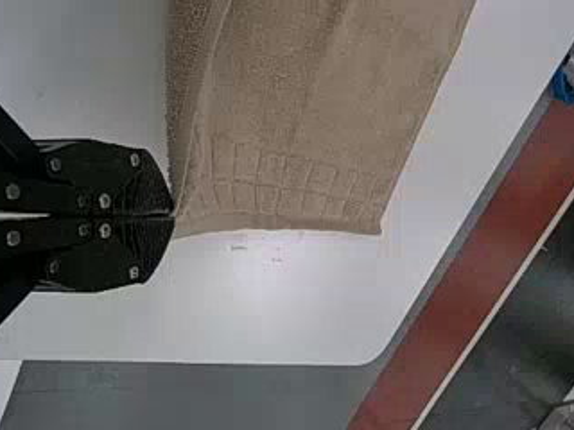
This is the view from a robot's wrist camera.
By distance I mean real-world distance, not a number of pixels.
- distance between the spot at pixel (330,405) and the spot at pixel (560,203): 1.97 meters
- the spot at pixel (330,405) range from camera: 2.17 meters
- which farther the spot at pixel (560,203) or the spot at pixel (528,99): The spot at pixel (560,203)
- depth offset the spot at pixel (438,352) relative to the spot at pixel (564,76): 0.80 meters
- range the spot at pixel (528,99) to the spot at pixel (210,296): 0.46 meters
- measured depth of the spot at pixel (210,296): 0.38 meters
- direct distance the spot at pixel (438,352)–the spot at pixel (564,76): 1.79 meters
